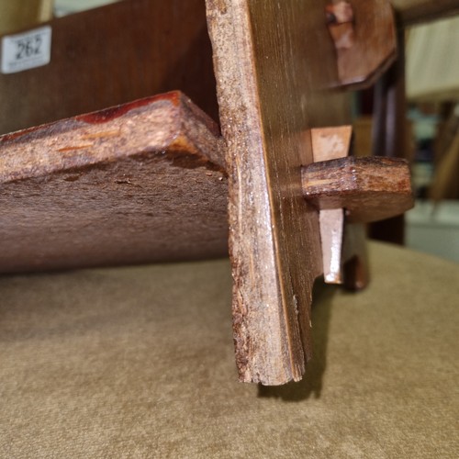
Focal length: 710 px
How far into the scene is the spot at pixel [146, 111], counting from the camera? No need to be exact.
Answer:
16 centimetres
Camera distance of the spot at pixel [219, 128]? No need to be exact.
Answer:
17 centimetres
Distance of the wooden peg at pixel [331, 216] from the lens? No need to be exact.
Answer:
22 centimetres
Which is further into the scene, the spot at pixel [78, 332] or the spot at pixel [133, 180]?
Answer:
the spot at pixel [78, 332]
